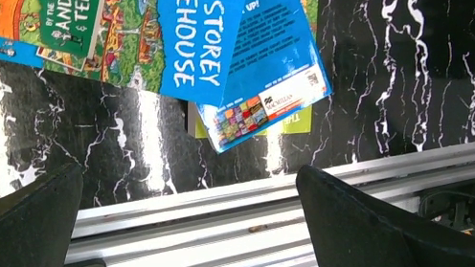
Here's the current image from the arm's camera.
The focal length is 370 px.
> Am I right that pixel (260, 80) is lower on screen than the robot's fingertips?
No.
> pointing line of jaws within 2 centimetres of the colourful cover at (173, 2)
No.
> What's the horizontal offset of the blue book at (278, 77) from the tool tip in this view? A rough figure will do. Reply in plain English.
Measured sideways from the fingers, the position of the blue book at (278, 77) is 8 centimetres to the right.
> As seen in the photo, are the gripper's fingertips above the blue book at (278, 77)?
No.
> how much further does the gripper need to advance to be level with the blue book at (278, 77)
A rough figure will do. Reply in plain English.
For the fingertips to be even with the blue book at (278, 77), the arm must advance 18 centimetres.
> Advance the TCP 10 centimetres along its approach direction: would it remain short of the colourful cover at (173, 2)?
Yes.
